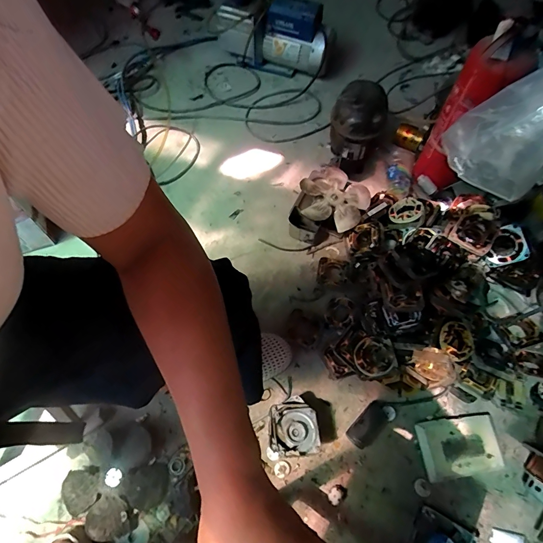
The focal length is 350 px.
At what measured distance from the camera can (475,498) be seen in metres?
0.662

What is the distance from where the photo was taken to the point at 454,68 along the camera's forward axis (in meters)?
1.121

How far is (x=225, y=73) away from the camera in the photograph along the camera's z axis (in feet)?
3.808

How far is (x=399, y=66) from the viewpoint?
1190mm

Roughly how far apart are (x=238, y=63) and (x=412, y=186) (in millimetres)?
738

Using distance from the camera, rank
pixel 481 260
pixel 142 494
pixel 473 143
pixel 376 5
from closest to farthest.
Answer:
1. pixel 473 143
2. pixel 142 494
3. pixel 481 260
4. pixel 376 5

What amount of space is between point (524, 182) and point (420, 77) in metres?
0.875

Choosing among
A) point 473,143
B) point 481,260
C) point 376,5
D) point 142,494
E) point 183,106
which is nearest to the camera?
point 473,143

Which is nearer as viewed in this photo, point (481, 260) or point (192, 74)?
point (481, 260)

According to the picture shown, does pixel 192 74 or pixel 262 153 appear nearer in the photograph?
pixel 262 153

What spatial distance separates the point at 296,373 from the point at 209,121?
2.727 ft

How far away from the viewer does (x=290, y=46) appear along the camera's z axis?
104.4 cm

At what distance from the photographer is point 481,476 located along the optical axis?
66.9 cm

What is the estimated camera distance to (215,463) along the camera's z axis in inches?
10.19

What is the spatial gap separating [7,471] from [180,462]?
0.338 metres

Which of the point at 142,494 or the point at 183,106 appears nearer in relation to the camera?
the point at 142,494

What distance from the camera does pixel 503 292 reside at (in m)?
0.850

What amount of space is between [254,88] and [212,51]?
0.195m

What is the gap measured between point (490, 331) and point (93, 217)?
0.855 metres

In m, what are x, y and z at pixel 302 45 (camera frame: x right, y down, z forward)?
(0.093, -0.686, 1.050)

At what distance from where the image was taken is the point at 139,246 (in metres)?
0.278

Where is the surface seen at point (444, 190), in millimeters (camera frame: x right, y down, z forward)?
(453, -211, 906)

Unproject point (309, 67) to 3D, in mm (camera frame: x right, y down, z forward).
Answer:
(120, -643, 1091)
